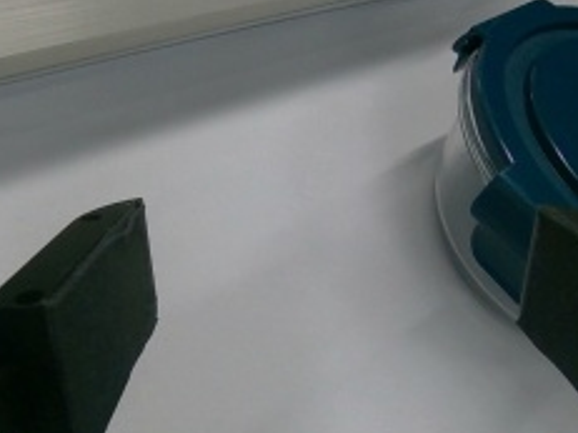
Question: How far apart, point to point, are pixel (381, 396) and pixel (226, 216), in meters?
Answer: 0.088 m.

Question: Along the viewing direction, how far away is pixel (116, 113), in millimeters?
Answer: 226 mm.

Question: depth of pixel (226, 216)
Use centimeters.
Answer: 21.1 cm.

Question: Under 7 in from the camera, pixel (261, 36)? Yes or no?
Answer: No.

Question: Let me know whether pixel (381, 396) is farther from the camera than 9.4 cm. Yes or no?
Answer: Yes.

